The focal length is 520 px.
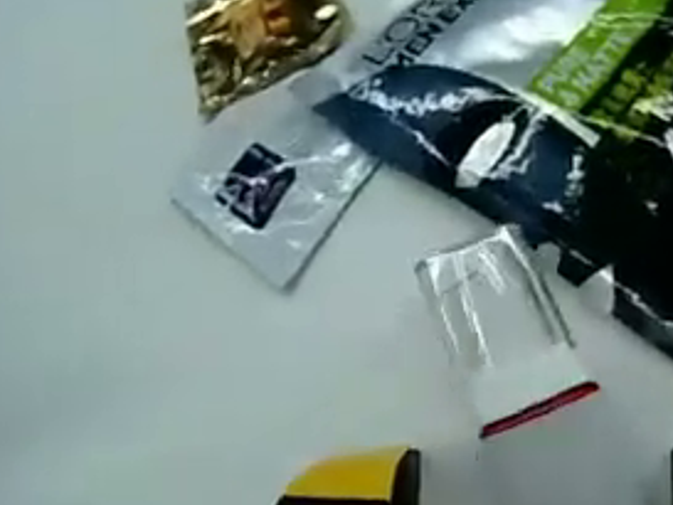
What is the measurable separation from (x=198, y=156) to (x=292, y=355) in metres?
0.078

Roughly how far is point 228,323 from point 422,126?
83 mm

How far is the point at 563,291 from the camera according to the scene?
0.413 feet

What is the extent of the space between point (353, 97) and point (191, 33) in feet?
0.294

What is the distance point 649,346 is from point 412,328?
0.063 meters

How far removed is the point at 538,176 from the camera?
0.135 metres

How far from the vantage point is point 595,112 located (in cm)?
13.5

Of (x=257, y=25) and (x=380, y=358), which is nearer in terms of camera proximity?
(x=380, y=358)

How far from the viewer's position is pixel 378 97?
15.9 cm

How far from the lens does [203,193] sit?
0.173 m

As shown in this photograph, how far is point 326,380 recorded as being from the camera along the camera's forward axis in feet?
0.465

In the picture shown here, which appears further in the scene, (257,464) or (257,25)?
(257,25)

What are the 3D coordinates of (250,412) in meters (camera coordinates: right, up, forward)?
(-0.027, -0.045, 0.147)

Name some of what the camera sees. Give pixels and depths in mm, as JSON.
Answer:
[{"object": "dark sachet", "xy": [639, 129], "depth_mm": 129}]

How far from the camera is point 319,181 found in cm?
15.9

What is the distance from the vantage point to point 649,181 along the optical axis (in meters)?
0.124

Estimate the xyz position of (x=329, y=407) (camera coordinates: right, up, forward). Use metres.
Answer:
(-0.004, -0.042, 0.139)

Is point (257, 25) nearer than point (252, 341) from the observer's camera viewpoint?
No
